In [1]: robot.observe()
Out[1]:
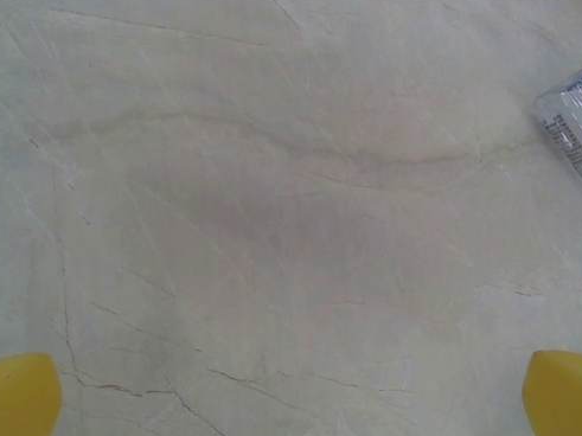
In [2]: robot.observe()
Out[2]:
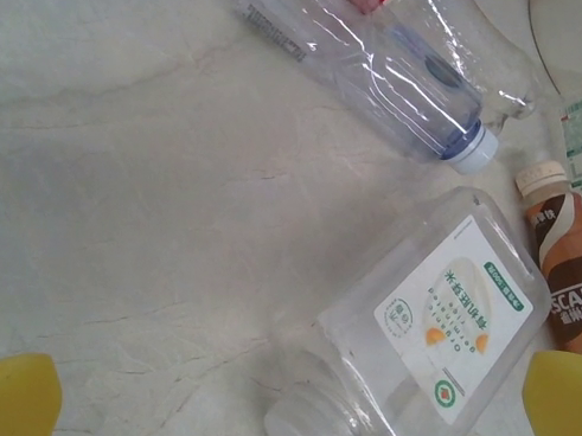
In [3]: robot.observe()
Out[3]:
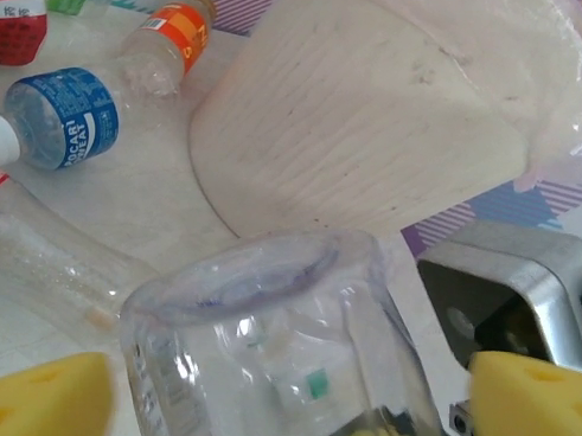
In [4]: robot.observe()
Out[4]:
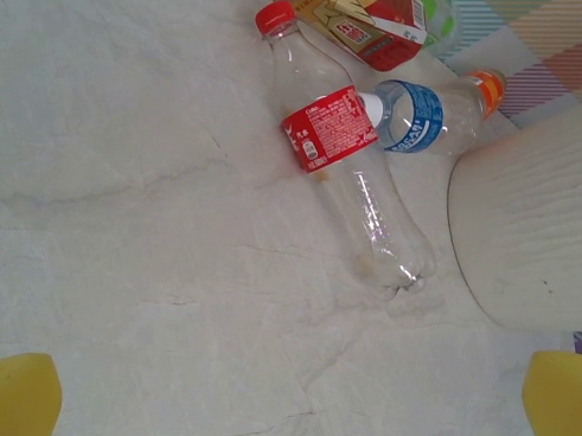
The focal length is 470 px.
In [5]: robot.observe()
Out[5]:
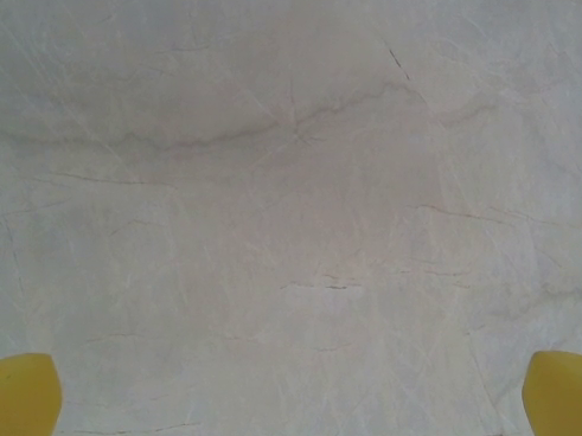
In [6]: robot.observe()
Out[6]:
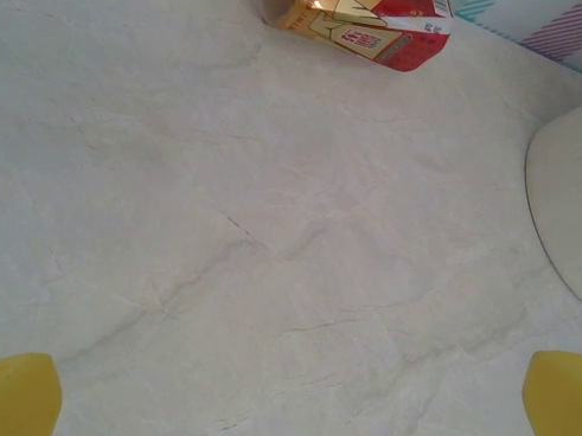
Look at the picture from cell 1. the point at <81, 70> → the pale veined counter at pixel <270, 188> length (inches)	3.9
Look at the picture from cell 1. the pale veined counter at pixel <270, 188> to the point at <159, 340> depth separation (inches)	1.1
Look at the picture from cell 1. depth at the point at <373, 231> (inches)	8.7
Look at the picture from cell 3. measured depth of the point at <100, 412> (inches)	3.3
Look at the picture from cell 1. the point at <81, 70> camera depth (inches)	7.9
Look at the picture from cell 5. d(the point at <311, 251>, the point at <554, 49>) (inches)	8.1
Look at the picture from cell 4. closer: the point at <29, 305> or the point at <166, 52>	point at <29, 305>
